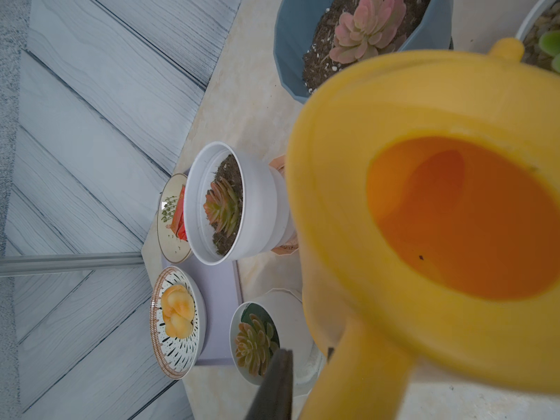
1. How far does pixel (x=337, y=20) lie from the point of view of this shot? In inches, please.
8.5 in
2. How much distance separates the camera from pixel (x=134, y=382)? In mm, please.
516 mm
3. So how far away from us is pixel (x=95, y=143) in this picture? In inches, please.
21.2 in
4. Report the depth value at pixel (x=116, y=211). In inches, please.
25.4 in
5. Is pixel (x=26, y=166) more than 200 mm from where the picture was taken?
yes
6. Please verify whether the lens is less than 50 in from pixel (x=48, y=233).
yes
